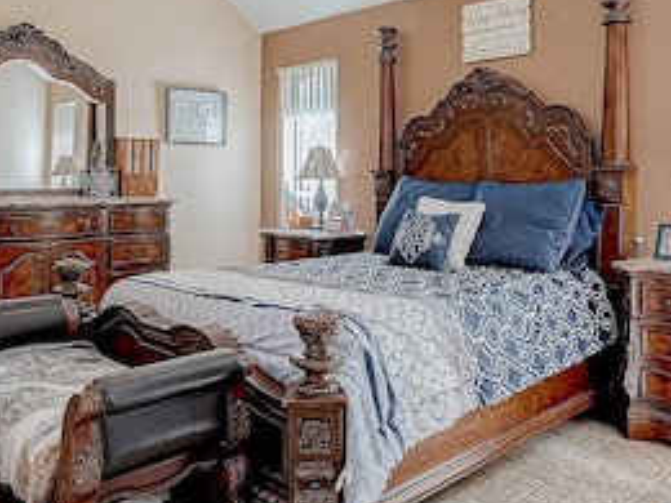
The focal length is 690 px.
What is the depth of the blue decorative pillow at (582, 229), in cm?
371.3
